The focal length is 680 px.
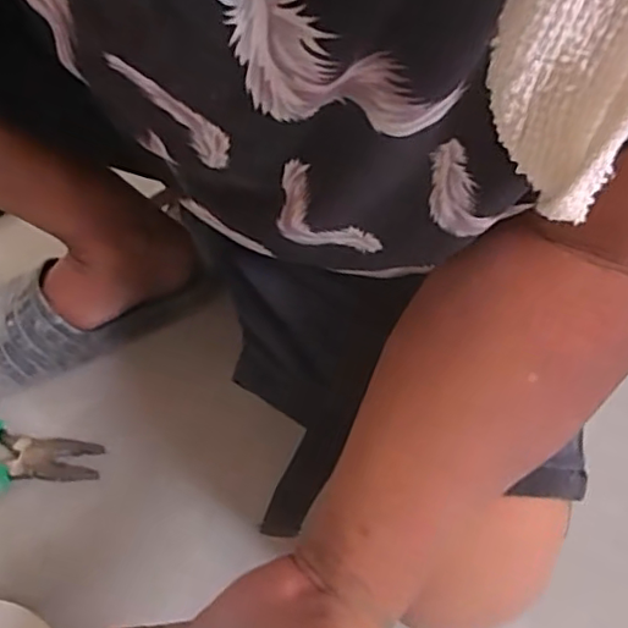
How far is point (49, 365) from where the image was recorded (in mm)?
542

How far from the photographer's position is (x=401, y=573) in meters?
0.303

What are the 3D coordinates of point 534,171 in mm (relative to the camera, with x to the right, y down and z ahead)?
(54, -35, 181)

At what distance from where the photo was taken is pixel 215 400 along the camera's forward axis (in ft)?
1.806

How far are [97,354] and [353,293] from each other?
0.293m

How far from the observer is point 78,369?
562 millimetres

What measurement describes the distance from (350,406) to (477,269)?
10.4 cm

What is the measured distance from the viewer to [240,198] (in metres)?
0.335

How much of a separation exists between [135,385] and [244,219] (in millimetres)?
268

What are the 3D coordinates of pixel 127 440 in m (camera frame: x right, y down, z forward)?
(-0.153, 0.104, 0.540)

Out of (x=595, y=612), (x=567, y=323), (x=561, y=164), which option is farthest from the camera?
(x=595, y=612)

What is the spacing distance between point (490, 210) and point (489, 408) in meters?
0.085

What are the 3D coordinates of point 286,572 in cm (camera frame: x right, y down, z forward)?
(-1.3, 12.3, 31.3)

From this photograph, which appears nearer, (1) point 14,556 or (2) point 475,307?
(2) point 475,307

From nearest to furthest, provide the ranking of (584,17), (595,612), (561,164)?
(584,17) → (561,164) → (595,612)

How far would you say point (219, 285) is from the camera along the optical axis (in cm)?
59.8

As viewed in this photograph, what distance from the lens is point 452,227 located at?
29.3 cm

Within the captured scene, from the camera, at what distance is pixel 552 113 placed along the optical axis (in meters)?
0.172

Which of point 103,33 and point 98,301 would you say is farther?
point 98,301

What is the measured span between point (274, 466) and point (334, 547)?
203 mm

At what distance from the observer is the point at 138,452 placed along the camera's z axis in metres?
0.535

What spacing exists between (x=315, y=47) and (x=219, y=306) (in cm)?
39.1

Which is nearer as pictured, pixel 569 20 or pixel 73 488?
pixel 569 20
